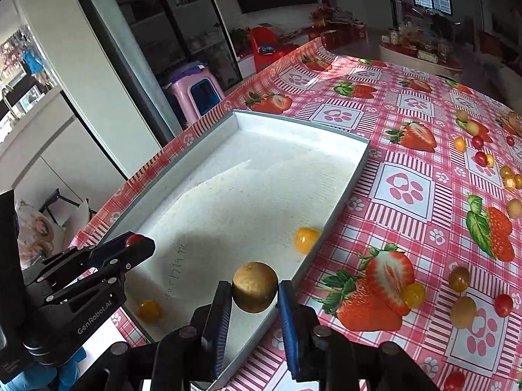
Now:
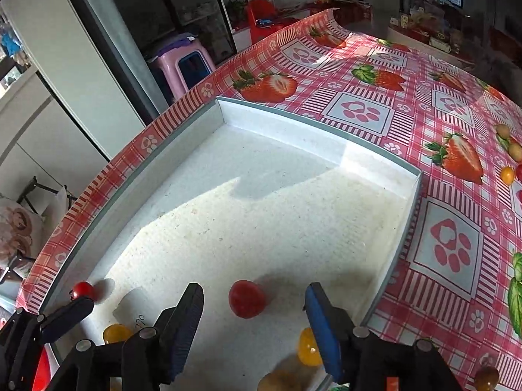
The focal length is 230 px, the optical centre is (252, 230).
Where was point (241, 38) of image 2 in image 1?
[246, 65]
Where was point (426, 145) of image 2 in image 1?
[386, 131]
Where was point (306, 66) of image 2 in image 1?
[298, 87]
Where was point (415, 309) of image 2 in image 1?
[379, 225]
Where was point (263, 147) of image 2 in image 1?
[268, 141]
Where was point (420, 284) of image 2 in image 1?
[380, 210]
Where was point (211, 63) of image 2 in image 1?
[219, 90]
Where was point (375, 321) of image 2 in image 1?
[348, 232]
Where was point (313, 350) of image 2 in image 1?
[304, 240]
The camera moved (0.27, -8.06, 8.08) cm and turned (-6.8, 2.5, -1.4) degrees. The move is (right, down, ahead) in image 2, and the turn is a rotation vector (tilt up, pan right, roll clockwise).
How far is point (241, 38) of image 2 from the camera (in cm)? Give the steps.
Same point in image 1: (246, 65)
Lens distortion: too large to triangulate
Estimated depth ≈ 146.8 cm
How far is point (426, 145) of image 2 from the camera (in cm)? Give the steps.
Same point in image 1: (386, 131)
Lens distortion: too large to triangulate
Estimated depth ≈ 18.0 cm
